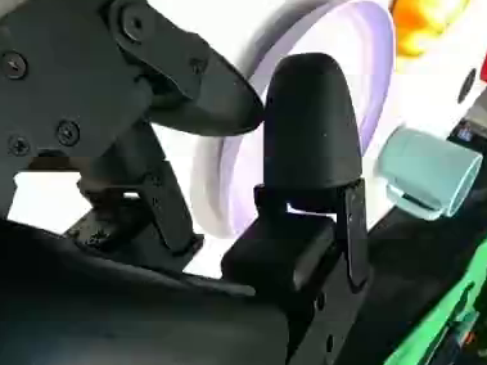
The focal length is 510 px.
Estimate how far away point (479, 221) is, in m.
1.094
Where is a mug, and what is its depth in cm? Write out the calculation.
Pixel: (432, 171)
Endpoints: (378, 158), (468, 193)
Size in pixels = √((468 - 378)² + (193 - 158)²) = 97 px
Physical size ≈ 11.2 cm
Distance from the camera = focal length × physical size / size in pixels = 510 × 11.2 / 97 = 58.9 cm
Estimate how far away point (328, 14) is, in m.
0.298
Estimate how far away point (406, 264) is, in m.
1.059
